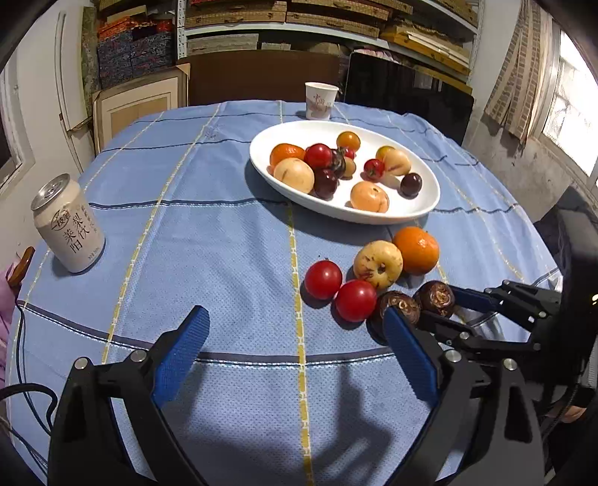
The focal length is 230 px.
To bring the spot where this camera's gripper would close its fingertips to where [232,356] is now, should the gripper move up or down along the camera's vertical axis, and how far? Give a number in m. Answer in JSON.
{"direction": "down", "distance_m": 0.042}

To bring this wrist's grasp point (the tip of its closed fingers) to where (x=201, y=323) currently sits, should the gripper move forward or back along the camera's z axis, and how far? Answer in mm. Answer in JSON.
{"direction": "back", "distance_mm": 25}

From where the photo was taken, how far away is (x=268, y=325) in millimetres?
163

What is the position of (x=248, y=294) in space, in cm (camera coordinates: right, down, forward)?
(-3.7, 3.8, 17.7)

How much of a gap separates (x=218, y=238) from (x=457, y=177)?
0.442 metres

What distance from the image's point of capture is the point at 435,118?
1147mm

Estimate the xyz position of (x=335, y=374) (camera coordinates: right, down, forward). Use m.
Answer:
(0.028, 0.090, 0.142)

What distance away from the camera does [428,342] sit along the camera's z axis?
0.078 meters

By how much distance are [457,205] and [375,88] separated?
3.655ft

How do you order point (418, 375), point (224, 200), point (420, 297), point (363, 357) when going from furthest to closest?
point (224, 200) > point (420, 297) > point (363, 357) > point (418, 375)

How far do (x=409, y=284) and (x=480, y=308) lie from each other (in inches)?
3.03

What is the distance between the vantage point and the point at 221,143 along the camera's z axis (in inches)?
13.48

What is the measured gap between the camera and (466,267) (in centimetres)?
21.6

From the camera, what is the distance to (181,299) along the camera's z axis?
0.548 feet

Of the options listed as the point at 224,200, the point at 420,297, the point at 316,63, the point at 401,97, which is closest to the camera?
the point at 420,297

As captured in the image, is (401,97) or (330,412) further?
(401,97)

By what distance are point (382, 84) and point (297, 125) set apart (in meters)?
1.091

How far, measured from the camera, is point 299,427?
11.5 centimetres

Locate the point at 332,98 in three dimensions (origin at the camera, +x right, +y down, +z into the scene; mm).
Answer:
(79, -316, 415)

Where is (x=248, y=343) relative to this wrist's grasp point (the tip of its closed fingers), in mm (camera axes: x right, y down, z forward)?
(-33, 34, 21)

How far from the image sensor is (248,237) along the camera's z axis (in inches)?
8.49

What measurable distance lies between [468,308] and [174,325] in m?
0.254

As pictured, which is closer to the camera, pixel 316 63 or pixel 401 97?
pixel 316 63

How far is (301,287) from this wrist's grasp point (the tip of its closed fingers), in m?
0.057

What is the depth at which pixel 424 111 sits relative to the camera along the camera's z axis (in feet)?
3.657

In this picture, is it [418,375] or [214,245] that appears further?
[214,245]

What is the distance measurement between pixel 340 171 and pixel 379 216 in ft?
0.295
